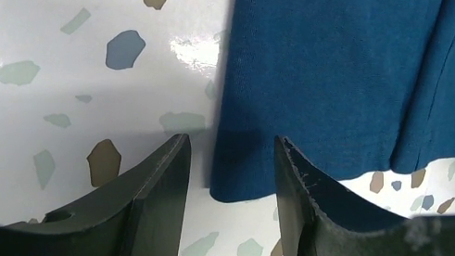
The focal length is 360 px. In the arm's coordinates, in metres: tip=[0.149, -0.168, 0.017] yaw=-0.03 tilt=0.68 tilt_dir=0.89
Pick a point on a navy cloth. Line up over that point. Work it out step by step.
Navy cloth: pixel (384, 29)
Spot straight below the gripper: (223, 135)
Error right in the image ≈ 0.087 m
Error up in the image ≈ 0.040 m
Image right, in the arm's axes = (cos(yaw), sin(yaw)) = (cos(-0.03), sin(-0.03)) = (1.000, -0.030)
Image up, in the arm's axes = (-sin(yaw), cos(yaw)) = (0.030, 1.000)
Move = error right × image right + error up × image up = 0.087 × (1.000, -0.030) + 0.040 × (0.030, 1.000) = (0.088, 0.037) m
Goal = tip + move = (0.149, -0.168) + (0.088, 0.037) = (0.237, -0.131) m
Distance to move = √(0.088² + 0.037²) = 0.095 m
Lined up before moving (within 0.02 m)? 0.095 ≥ 0.02, so no
